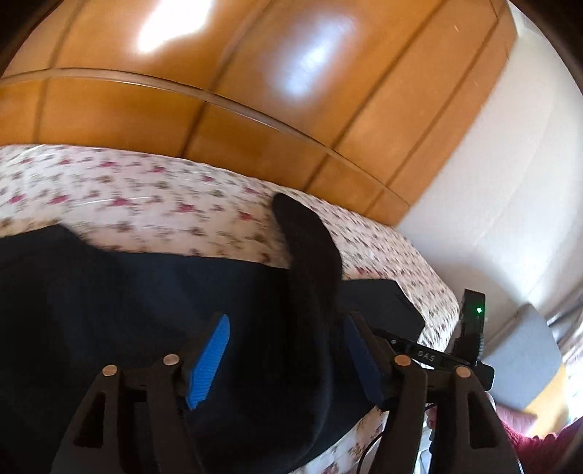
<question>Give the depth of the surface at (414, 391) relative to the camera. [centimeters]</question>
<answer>5.3 cm</answer>
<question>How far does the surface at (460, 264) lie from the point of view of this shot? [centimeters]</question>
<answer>90.2 cm</answer>
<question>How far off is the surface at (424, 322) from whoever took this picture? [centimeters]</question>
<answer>42.4 cm</answer>
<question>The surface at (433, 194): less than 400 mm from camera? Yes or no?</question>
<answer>No</answer>
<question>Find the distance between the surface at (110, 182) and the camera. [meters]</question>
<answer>0.249 m</answer>
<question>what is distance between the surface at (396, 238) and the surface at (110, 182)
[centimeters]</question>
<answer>107.5 cm</answer>
